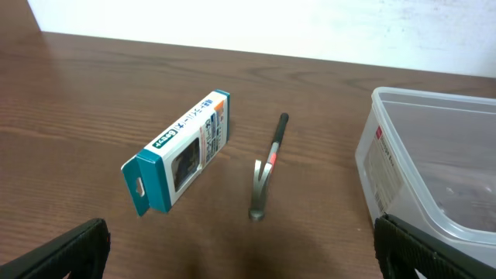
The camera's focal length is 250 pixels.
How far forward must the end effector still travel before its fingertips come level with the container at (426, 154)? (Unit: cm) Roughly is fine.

Around 22 cm forward.

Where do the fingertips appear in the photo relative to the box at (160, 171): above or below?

In the photo, the fingertips are below the box at (160, 171).

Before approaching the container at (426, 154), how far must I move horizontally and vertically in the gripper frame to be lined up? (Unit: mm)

It's 237 mm right and 92 mm down.

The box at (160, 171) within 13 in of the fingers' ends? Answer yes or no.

yes

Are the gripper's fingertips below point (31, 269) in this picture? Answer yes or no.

No.

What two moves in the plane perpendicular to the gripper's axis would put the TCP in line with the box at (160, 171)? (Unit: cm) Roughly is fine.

Shift 8 cm left and 5 cm down.

